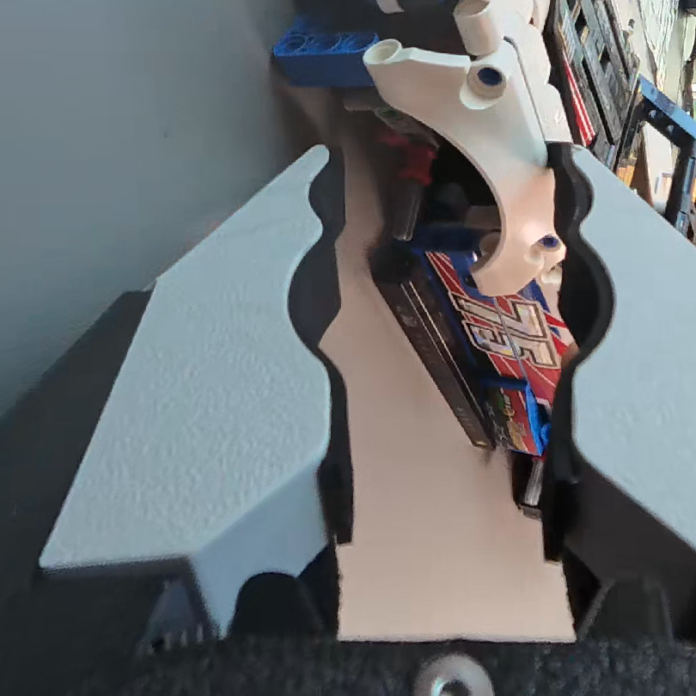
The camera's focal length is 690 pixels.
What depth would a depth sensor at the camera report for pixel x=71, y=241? approx. 10.7 cm
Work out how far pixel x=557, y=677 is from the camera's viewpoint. approx. 5.4 cm
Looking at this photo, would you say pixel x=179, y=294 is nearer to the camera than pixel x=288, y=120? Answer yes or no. yes
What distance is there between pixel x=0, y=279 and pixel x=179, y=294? approx. 2.3 cm
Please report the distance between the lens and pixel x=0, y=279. approx. 10.0 cm
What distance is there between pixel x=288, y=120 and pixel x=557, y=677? approx. 11.4 cm
